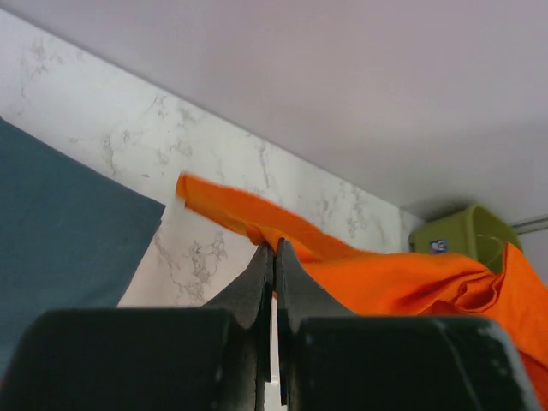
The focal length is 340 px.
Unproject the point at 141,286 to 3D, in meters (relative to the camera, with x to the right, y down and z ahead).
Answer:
(-0.196, 0.114, 0.477)

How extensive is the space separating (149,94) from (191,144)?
0.361ft

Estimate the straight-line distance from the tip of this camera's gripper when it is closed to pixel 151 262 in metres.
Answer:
0.398

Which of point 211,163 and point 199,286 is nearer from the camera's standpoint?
point 199,286

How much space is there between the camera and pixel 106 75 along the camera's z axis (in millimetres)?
546

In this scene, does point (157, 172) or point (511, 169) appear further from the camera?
point (511, 169)

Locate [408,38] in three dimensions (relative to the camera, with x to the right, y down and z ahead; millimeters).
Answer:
(175, -227, 450)

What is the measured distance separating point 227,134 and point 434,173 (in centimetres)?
44.4

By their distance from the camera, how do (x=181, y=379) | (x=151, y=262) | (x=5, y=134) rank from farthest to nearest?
1. (x=151, y=262)
2. (x=5, y=134)
3. (x=181, y=379)

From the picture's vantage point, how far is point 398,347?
3.2 cm

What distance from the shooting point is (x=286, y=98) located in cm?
58.1

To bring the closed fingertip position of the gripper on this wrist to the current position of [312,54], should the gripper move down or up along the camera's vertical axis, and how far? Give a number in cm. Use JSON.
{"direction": "up", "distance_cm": 24.3}

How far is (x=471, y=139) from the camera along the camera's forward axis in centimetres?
61.1

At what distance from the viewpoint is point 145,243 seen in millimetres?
398

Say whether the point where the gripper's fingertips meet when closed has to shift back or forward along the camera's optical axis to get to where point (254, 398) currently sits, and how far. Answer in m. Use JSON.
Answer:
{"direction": "back", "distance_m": 0.083}

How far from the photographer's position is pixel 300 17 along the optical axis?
0.444 metres

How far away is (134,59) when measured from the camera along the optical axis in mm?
547

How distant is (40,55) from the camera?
1.637ft

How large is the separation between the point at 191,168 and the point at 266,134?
178 millimetres

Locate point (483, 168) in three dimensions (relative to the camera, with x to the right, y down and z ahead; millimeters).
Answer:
(417, -79, 679)

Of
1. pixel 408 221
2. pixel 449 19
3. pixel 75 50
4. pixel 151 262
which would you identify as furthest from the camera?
pixel 408 221

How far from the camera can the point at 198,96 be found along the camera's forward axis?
1.982 feet

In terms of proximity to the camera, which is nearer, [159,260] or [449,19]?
[449,19]

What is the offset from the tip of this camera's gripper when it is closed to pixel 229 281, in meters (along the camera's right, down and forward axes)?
(-0.081, 0.104, 0.404)

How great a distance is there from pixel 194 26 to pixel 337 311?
508 mm

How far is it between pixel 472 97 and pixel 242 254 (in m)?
0.450

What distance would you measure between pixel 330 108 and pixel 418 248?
1.412 feet
